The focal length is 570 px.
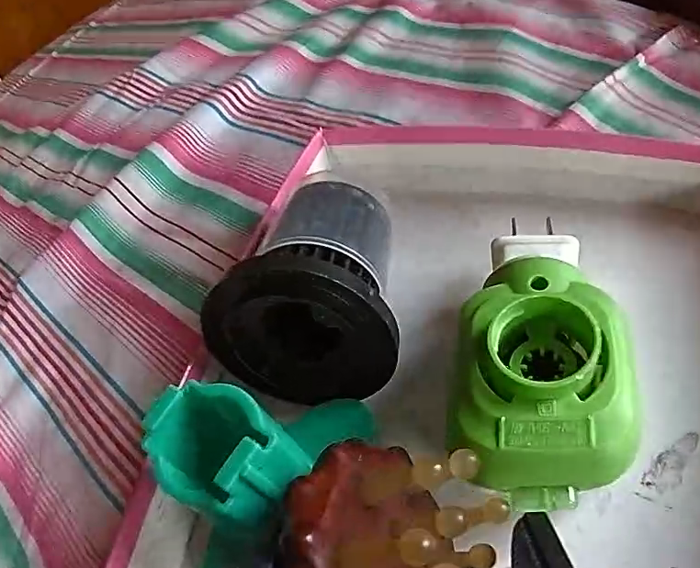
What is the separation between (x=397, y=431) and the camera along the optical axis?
16.6 centimetres

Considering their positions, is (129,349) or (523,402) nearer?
(523,402)

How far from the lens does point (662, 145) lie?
0.587ft

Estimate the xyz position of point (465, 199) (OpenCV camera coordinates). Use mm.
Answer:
(45, -34, 219)

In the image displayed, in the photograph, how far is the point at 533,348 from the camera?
0.13 m

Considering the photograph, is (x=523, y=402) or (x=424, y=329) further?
(x=424, y=329)

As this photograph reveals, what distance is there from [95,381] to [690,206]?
9.86 inches

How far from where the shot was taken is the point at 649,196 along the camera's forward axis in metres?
0.19

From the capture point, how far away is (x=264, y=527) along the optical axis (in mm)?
116

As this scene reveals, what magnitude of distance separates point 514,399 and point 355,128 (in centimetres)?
14.2

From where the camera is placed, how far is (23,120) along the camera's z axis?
0.48 metres

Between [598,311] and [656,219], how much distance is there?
3.28 inches

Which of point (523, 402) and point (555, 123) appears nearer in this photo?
point (523, 402)

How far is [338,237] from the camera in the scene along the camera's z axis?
166mm

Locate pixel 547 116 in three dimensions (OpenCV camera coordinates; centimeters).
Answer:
(8.9, -8.1, 24.4)

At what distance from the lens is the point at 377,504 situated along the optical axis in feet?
0.35

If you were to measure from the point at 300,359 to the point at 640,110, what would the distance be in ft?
0.64

